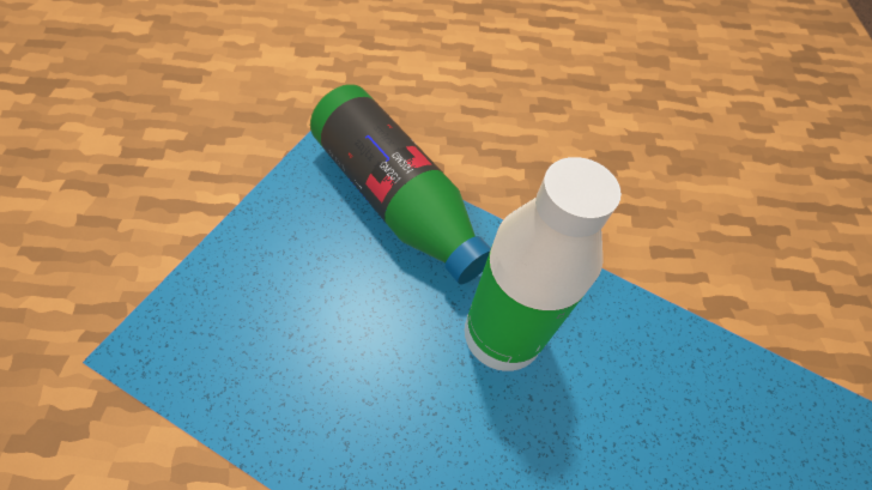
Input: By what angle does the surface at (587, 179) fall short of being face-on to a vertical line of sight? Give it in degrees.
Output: 0 deg
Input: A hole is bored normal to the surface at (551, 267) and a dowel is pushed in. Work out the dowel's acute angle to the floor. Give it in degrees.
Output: 23 deg
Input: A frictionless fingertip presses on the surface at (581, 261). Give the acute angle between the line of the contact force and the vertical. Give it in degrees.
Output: 67 deg
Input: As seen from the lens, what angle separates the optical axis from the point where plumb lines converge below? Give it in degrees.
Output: 33 deg
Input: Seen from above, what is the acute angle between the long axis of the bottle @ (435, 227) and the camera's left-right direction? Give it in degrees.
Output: 52 deg
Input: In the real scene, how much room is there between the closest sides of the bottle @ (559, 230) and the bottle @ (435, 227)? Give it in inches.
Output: 0.5 inches
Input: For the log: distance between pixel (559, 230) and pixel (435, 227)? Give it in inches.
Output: 4.7 inches
